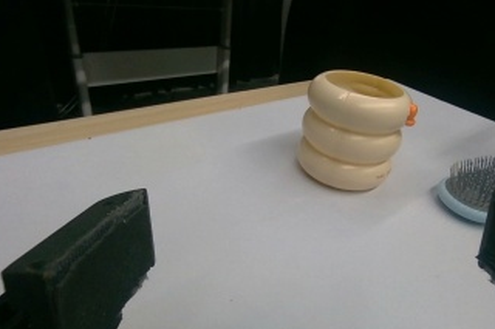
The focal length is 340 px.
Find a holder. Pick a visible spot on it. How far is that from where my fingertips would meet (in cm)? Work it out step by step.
Where the fingertips would meet: pixel (314, 201), depth ≈ 11.4 cm
Holder: pixel (356, 128), depth ≈ 30.2 cm
Ahead = object depth − fingertip depth = 30.2 − 11.4 = 18.8 cm
Right of the fingertips ≈ 5.4 cm
Down from the fingertips ≈ -5.3 cm
Total distance = √(ahead² + right² + down²) = √(18.8² + 5.4² + (-5.3)²) = 20.3 cm
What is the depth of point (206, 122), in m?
0.429
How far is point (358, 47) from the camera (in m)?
1.565
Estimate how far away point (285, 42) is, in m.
1.659
